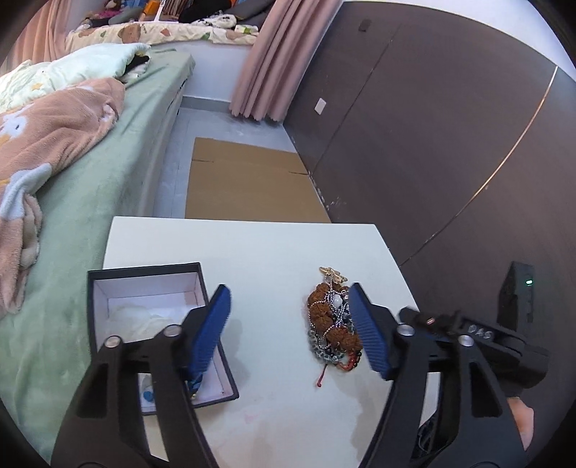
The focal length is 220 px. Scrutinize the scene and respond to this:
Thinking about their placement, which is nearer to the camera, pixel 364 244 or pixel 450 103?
pixel 364 244

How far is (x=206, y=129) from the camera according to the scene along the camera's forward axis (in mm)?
1251

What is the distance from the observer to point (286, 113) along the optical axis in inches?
61.73

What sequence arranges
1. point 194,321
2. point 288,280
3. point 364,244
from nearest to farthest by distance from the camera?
point 194,321 < point 288,280 < point 364,244

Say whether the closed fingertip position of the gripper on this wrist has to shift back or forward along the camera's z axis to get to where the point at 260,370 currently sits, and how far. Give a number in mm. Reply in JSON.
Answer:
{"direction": "forward", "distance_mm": 59}

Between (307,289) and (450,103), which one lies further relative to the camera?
(450,103)

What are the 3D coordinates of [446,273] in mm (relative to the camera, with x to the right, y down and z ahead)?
(502, 134, 561)

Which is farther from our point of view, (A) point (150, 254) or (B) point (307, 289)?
(B) point (307, 289)

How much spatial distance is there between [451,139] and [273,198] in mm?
815

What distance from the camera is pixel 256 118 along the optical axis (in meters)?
1.467

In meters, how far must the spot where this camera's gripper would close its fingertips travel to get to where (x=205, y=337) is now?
0.063

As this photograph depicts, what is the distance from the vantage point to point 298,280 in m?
0.277

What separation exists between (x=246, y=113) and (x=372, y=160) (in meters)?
1.013

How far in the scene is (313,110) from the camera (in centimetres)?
127.5

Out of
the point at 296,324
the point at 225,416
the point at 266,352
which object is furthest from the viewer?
the point at 296,324

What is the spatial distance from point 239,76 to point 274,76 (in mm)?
274

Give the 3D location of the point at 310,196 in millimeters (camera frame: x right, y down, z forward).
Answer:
(121, -188, 1185)

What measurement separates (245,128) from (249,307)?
147.5cm

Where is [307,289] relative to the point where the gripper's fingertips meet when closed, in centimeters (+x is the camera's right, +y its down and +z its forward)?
(2.4, 3.9, 14.3)

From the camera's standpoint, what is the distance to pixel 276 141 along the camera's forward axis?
1464 mm

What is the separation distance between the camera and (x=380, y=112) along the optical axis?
80.8 cm

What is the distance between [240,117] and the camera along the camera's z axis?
1.531 metres

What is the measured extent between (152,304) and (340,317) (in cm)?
20.8

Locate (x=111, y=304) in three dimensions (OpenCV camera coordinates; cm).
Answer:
(-17.1, 7.1, 15.6)

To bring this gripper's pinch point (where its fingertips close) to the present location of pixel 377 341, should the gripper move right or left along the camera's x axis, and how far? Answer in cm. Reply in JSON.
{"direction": "right", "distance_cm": 3.5}

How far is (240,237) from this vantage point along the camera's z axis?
28.4cm

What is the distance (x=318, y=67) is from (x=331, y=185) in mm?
895
